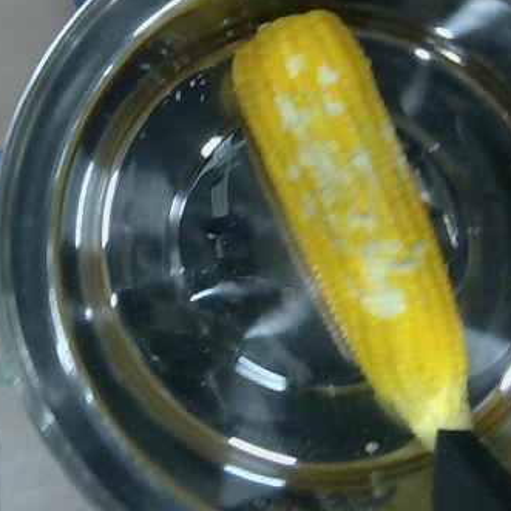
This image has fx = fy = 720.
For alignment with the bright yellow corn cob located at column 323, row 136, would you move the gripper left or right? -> Right, no doubt.
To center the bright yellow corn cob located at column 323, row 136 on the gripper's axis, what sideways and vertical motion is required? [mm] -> It's 48 millimetres right and 66 millimetres up.
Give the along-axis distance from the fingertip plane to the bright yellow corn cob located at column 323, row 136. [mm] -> Approx. 108 millimetres.
